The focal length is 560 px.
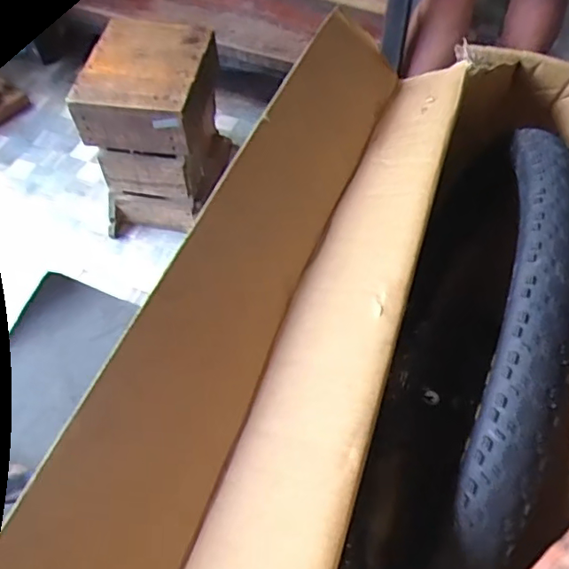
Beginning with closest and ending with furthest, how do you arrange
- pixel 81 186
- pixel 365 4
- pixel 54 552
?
pixel 54 552
pixel 81 186
pixel 365 4

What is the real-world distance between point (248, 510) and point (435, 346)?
1.569 feet

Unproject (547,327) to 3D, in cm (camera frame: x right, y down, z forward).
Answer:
(20.4, 3.3, 43.3)

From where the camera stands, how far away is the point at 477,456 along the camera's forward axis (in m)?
0.425

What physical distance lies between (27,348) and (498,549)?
1129mm

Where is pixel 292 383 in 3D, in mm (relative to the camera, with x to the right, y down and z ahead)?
(6, 79, 446)

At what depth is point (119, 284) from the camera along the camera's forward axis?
1367 millimetres

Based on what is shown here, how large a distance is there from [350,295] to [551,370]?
0.551ft

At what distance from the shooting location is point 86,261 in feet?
4.526

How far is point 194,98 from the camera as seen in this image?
1.212m

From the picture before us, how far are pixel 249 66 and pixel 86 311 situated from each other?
79.0cm

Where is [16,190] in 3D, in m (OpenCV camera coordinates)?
(-0.747, -0.260, 1.556)

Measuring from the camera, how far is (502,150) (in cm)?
77.2

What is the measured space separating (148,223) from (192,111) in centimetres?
33.6

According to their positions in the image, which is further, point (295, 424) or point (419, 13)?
point (419, 13)

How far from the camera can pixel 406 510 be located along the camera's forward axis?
770 mm

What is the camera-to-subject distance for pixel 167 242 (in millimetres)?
1417

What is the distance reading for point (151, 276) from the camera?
137.5 centimetres

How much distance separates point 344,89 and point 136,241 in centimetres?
87.7

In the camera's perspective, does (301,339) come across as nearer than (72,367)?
Yes

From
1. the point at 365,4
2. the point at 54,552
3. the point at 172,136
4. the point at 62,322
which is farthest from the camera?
the point at 365,4

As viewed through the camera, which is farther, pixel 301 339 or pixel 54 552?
pixel 301 339

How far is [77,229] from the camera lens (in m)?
1.468
